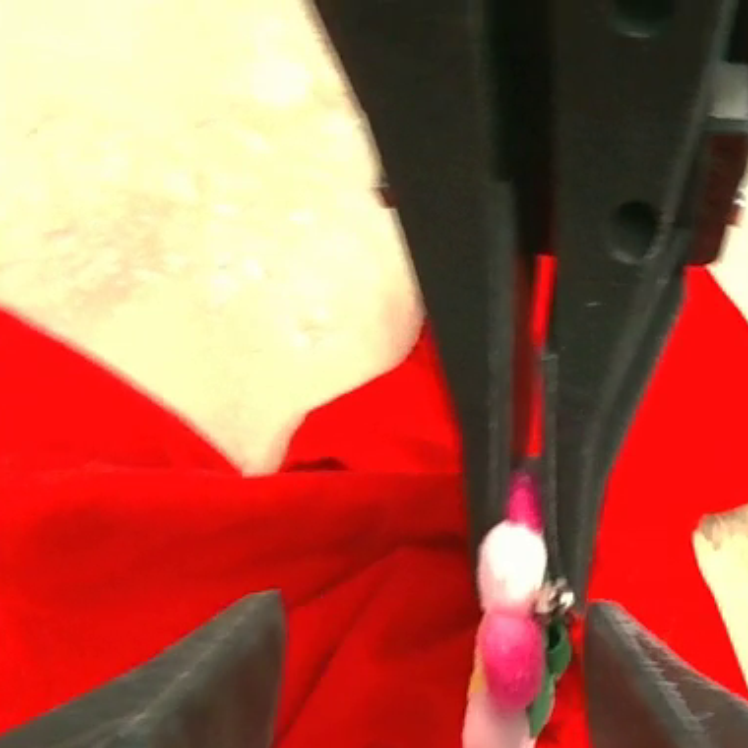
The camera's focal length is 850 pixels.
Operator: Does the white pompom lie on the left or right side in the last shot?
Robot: Right.
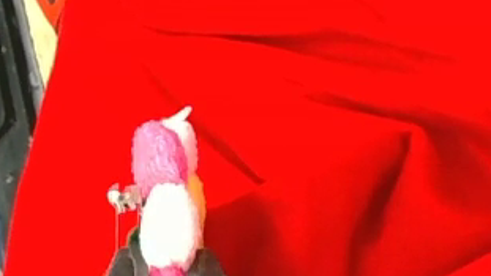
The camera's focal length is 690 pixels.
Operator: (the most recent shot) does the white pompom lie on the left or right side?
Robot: Left.
